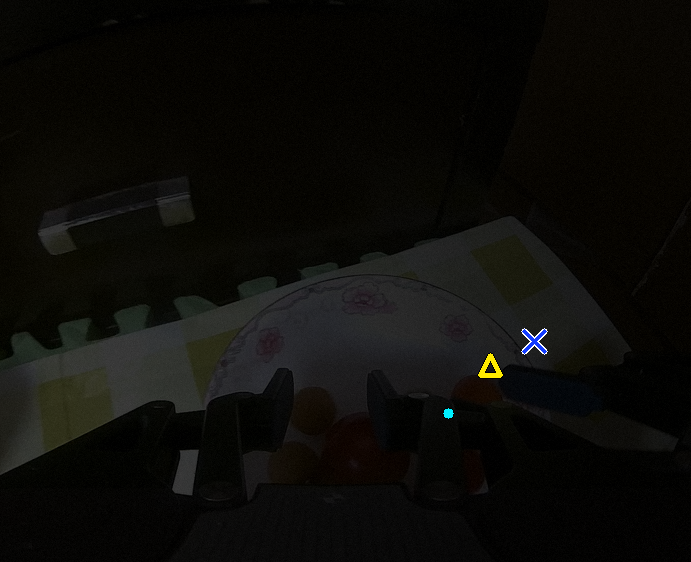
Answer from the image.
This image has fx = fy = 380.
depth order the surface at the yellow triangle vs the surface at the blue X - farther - the surface at the blue X
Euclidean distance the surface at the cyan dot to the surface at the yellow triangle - 0.139 m
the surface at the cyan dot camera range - 0.092 m
